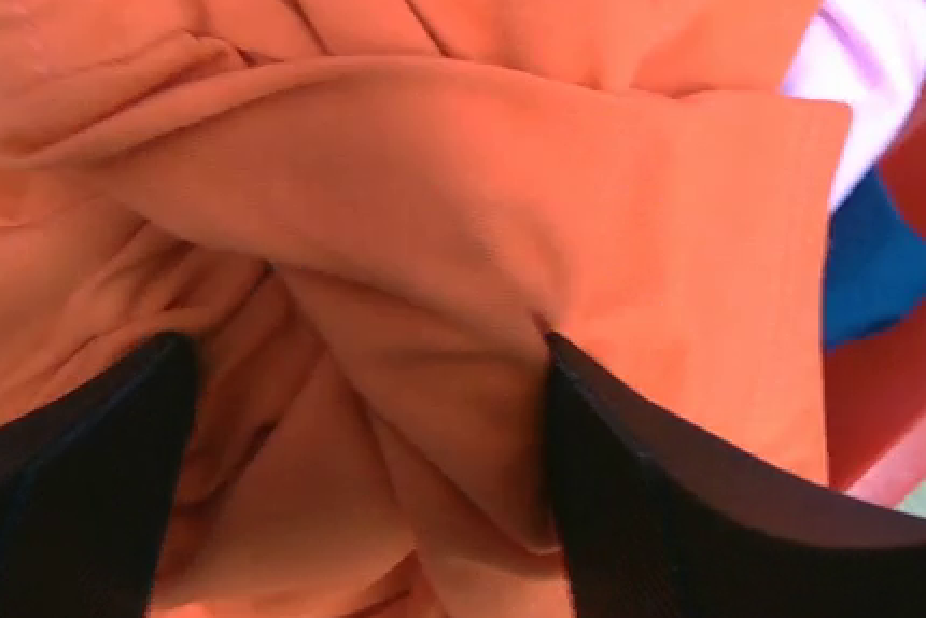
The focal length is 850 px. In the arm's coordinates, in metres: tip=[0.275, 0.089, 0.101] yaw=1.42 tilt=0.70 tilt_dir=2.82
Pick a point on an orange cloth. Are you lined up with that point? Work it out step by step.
Orange cloth: pixel (352, 52)
Going straight down, the gripper lands at: (357, 353)
Gap right in the image ≈ -0.001 m
Gap up in the image ≈ 0.051 m
Image right, in the arm's axes = (cos(yaw), sin(yaw)) = (cos(1.42), sin(1.42)) = (0.150, 0.989)
Image up, in the arm's axes = (-sin(yaw), cos(yaw)) = (-0.989, 0.150)
Move = gap right × image right + gap up × image up = -0.001 × (0.150, 0.989) + 0.051 × (-0.989, 0.150) = (-0.051, 0.007) m
Target = tip + move = (0.275, 0.089) + (-0.051, 0.007) = (0.224, 0.096) m
Distance to move = √((-0.051)² + 0.007²) = 0.051 m
Lined up (within 0.02 m)? 0.051 ≥ 0.02, so no
